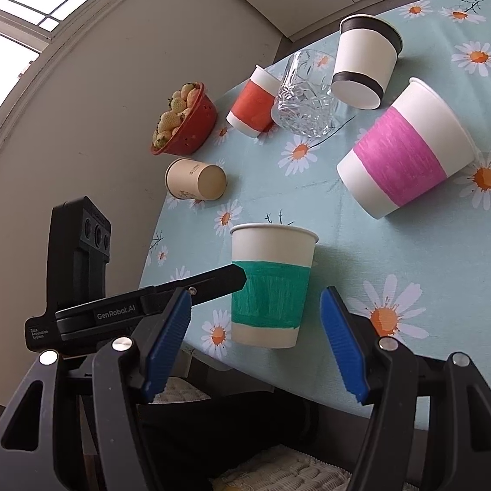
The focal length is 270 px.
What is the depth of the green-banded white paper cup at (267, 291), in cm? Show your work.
Actual span ≈ 9.3 cm
Opposite edges: (261, 346), (275, 224)
Apparent span = √((275 − 261)² + (346 − 224)²) = 123 px
Depth = focal length × actual span ÷ apparent span = 270 × 9.3 ÷ 123 = 20.4 cm
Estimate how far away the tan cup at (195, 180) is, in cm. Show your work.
Actual span ≈ 5.7 cm
Opposite edges: (195, 199), (196, 161)
Apparent span = √((196 − 195)² + (199 − 161)²) = 38 px
Depth = focal length × actual span ÷ apparent span = 270 × 5.7 ÷ 38 = 40.5 cm
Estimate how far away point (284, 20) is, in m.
1.235
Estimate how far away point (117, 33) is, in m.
0.699
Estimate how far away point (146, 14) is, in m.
0.773
